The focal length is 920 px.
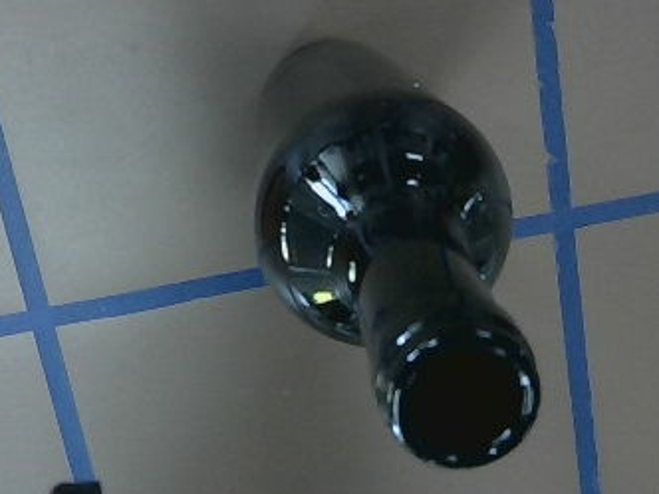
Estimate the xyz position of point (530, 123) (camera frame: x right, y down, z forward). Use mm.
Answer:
(89, -54, 406)

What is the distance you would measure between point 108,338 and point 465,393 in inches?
11.22

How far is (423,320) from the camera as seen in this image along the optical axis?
172mm

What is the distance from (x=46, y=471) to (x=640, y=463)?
28.9 centimetres

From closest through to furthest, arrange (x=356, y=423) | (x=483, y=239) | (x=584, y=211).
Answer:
1. (x=483, y=239)
2. (x=584, y=211)
3. (x=356, y=423)

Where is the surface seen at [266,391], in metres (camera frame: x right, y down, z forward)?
(-0.030, 0.068, 0.439)

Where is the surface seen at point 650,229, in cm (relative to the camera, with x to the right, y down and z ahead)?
(14.7, -0.8, 42.7)

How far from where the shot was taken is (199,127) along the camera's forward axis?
1.294 ft

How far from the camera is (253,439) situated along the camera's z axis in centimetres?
44.7

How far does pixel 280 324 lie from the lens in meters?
0.428

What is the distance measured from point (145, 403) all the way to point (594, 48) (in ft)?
0.851

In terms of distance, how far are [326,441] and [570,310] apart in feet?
0.431

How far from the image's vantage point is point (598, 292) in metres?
0.436

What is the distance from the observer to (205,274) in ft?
1.370

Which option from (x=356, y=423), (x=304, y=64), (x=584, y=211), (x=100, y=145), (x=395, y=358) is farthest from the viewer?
(x=356, y=423)

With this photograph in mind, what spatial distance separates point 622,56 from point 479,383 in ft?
0.897

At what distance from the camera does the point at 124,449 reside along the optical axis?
1.455ft

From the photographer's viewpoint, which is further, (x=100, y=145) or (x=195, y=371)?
(x=195, y=371)

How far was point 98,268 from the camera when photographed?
1.353 feet

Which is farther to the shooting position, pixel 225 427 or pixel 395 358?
pixel 225 427

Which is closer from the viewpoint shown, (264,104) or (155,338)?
(264,104)

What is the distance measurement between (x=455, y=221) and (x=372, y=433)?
0.796ft

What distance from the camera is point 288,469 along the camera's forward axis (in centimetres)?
45.4
